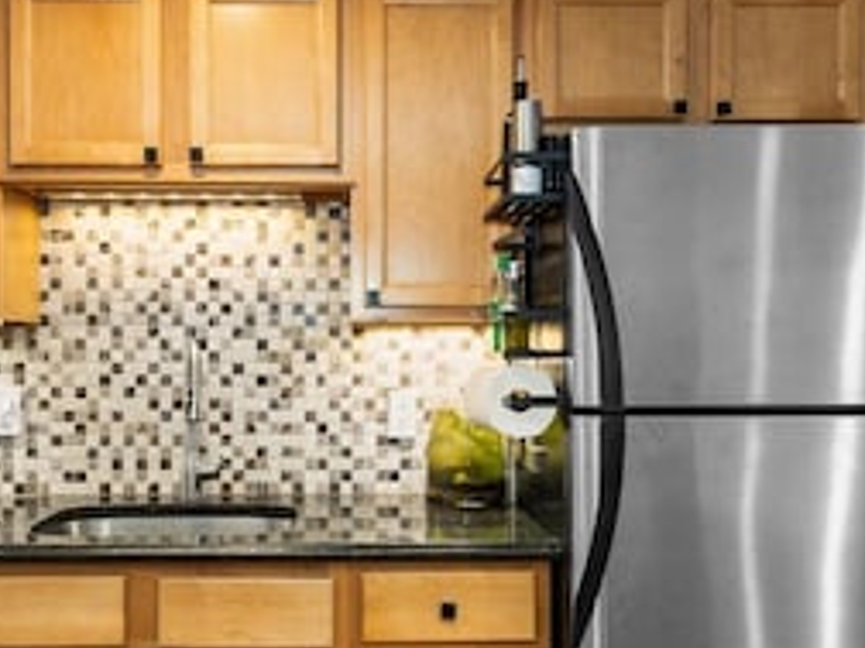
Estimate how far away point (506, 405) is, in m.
2.549
